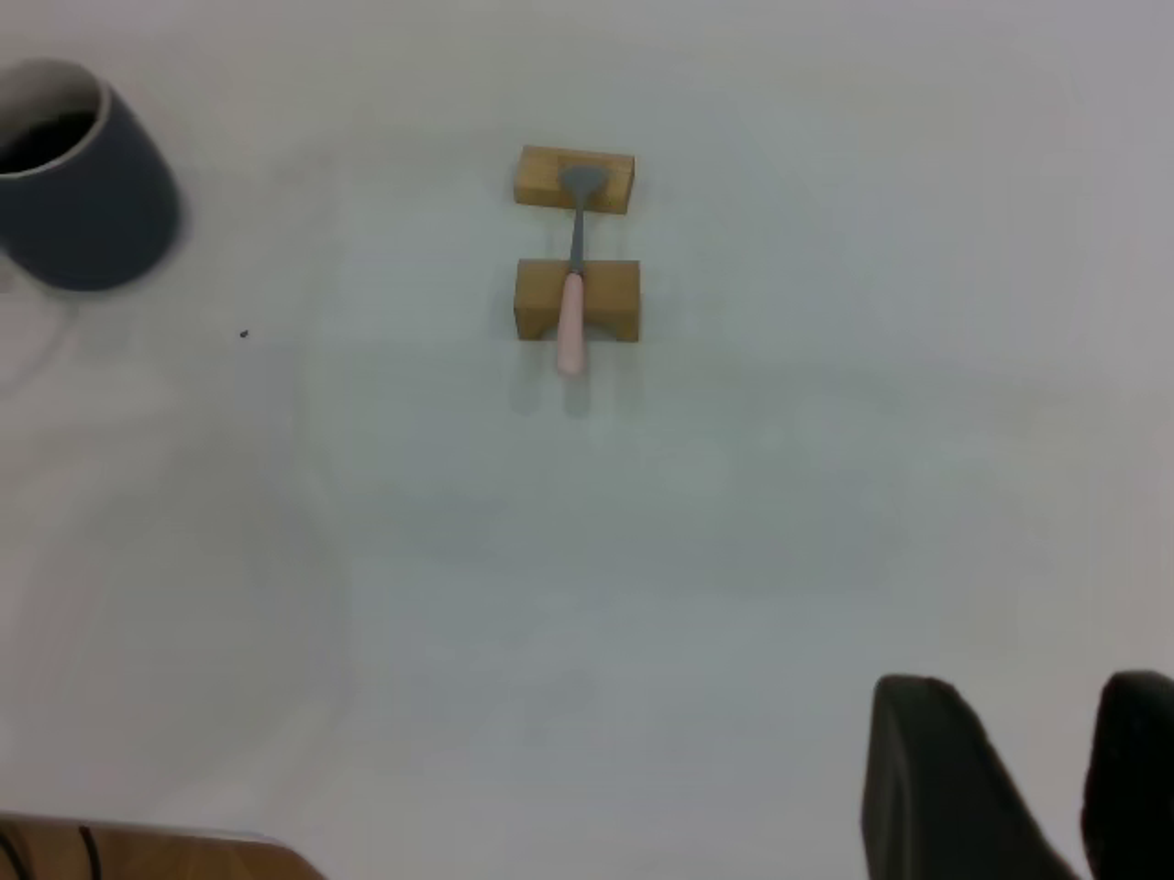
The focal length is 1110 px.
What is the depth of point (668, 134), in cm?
60.9
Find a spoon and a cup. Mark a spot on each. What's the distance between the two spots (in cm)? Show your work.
Spoon: at (571, 292), depth ~ 52.6 cm
Cup: at (83, 175), depth ~ 50.2 cm
Offset across the image ~ 22.3 cm
Depth offset = 52.6 - 50.2 = 2.4 cm
Distance = sqrt(offset across the image**2 + depth offset**2) = sqrt(22.3**2 + 2.4**2) = 22.4 cm
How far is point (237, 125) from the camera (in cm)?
62.1
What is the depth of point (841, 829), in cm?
44.1
